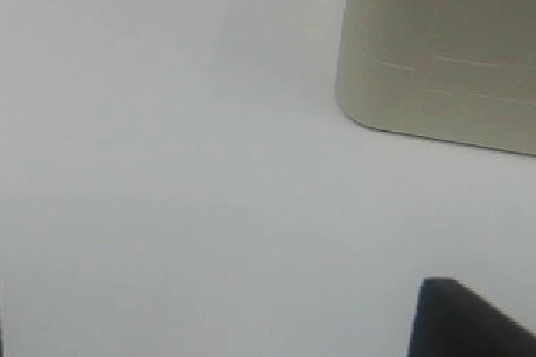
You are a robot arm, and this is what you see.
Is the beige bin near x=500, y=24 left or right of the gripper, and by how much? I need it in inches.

6.3 to the right

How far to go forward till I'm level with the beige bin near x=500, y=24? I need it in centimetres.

26.5

